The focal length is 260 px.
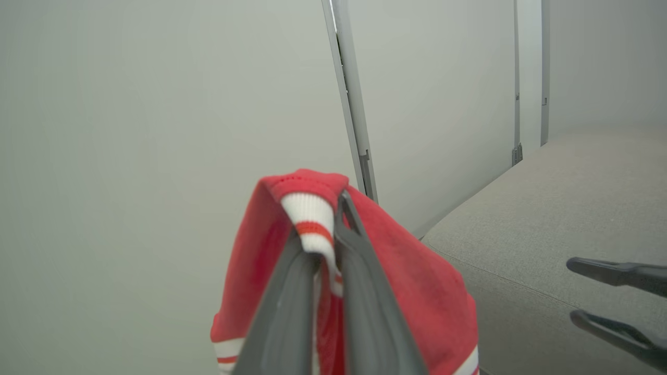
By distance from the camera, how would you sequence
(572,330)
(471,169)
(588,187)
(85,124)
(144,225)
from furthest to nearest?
(471,169)
(588,187)
(144,225)
(85,124)
(572,330)

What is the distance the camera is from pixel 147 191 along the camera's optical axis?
0.48 meters

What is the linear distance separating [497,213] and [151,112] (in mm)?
741

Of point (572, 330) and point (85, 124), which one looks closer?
point (572, 330)

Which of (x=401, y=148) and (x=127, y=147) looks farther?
(x=401, y=148)

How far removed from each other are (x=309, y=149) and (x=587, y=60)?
1.14 m

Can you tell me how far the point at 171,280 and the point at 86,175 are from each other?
0.844ft

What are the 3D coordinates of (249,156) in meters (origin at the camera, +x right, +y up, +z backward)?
(-0.191, 0.052, -0.581)

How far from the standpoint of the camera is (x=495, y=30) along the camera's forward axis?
1.10 m

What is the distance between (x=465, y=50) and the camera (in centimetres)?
99.8

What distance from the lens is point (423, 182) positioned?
98.1cm

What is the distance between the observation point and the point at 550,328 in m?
0.36

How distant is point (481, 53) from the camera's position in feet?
3.51

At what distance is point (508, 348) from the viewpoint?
1.378ft

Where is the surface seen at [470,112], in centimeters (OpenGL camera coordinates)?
(59.8, 29.0, -109.6)

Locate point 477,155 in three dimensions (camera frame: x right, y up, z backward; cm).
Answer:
(67.5, 10.9, -118.6)

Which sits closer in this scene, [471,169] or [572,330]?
[572,330]

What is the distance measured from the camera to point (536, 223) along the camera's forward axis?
49.2 cm

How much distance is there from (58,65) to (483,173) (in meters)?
1.48

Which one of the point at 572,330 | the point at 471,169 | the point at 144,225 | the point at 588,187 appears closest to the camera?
the point at 572,330

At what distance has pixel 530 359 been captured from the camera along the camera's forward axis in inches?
15.35

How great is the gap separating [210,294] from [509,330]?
59.9 cm

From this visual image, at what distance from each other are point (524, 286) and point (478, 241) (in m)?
0.12
